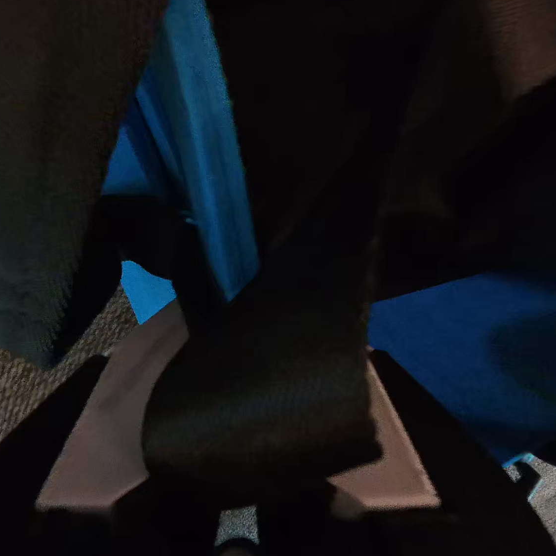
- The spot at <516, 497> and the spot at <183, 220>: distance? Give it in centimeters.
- Around 7.5 cm
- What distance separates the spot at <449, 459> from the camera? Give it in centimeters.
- Around 7.0 cm
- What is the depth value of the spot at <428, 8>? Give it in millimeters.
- Around 118 mm
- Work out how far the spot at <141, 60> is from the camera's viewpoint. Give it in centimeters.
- Around 5.6 cm
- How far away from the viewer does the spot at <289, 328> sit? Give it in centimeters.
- Around 6.6 cm
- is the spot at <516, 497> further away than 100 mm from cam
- No
